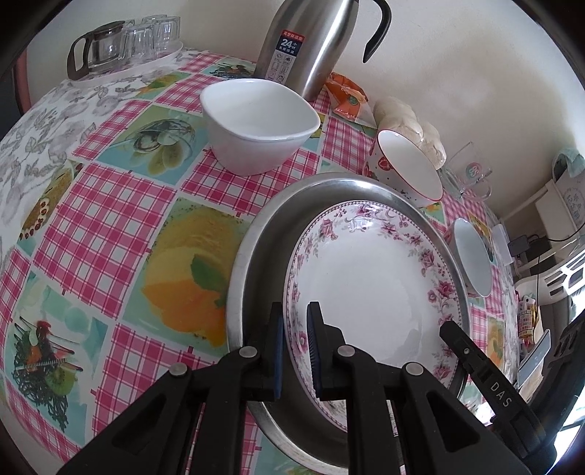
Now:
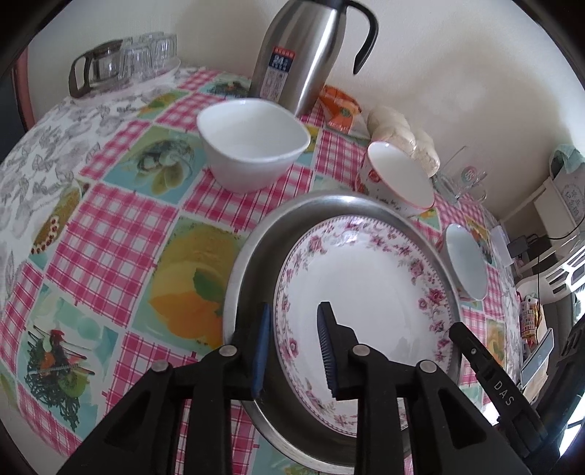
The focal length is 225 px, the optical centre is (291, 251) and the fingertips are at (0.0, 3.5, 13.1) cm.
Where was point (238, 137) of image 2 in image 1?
[244, 116]
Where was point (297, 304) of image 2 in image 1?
[307, 294]
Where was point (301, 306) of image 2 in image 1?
[310, 295]
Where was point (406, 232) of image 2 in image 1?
[417, 221]
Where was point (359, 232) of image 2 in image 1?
[370, 219]
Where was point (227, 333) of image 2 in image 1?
[231, 325]
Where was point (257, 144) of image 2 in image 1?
[264, 124]
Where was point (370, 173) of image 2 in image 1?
[380, 161]
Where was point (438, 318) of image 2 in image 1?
[448, 312]
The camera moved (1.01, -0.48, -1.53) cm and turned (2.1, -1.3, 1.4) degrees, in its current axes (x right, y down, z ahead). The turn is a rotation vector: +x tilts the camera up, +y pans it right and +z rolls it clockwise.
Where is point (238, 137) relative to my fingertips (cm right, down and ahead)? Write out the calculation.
Match in image 1: (244, 116)
Lens distortion: too large to triangulate
Depth by eye ≈ 25.4 cm
Right of the camera ≈ -6.7 cm
Down from the camera ≈ -14.4 cm
From the fingertips = (right, down, depth) - fingertips = (-6.7, -14.4, 25.4) - (0.0, 3.5, 13.1) = (-6.7, -17.9, 12.3) cm
Would closing now pinch that exact spot? no
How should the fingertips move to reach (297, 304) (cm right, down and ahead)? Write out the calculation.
Match in image 1: (307, 294)
Lens distortion: small
With the camera's turn undone = (307, 294) rotated by (-2.1, 1.3, -1.4) degrees = (313, 302)
Parallax in x = 313 - 297 = 16 px
Pixels from centre = 313 - 291 = 22 px
Depth = (focal length × move right - pixels from centre × move ahead) / parallax = (225 × 1.01 - 22 × (-1.53)) / 16 = (227.25 - (-33.66)) / 16 = 260.91 / 16 = 16.3 cm
Right of the camera ≈ 0.4 cm
Down from the camera ≈ 4.0 cm
From the fingertips = (right, down, depth) - fingertips = (0.4, 4.0, 16.3) - (0.0, 3.5, 13.1) = (0.4, 0.5, 3.2) cm
Would closing now pinch that exact spot? no
